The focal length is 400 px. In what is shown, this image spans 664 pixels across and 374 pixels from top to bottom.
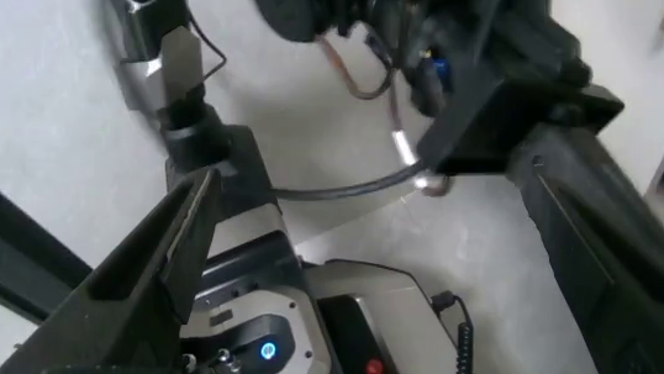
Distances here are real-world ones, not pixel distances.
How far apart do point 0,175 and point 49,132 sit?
129 millimetres

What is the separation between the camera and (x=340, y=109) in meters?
0.900

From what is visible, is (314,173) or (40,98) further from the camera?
(314,173)

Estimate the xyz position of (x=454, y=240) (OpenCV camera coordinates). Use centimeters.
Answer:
(29.1, 12.6, 94.4)

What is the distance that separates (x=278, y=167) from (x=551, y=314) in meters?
0.659

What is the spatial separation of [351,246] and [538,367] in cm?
50.2

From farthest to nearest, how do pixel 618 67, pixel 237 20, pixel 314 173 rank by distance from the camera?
pixel 314 173 > pixel 237 20 > pixel 618 67

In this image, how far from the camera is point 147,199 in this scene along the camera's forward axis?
87.8 centimetres

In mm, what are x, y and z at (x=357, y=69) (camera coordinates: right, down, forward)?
(54, -245, 847)

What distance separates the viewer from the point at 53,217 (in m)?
0.837

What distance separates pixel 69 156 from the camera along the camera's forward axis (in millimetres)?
766

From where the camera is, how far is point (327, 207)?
1079 millimetres

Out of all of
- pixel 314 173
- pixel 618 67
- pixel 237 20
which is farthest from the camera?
pixel 314 173

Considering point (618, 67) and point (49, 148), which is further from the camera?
point (49, 148)

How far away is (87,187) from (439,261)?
76.9cm

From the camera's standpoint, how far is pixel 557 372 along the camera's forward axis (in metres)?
0.719

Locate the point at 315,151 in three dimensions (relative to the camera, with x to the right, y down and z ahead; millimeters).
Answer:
(-39, -84, 961)

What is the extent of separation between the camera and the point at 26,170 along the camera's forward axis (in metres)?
0.754

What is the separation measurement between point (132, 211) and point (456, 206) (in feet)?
2.455

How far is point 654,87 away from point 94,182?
951 mm

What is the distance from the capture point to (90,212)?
2.822 ft

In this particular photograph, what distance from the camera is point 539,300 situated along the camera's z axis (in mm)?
797
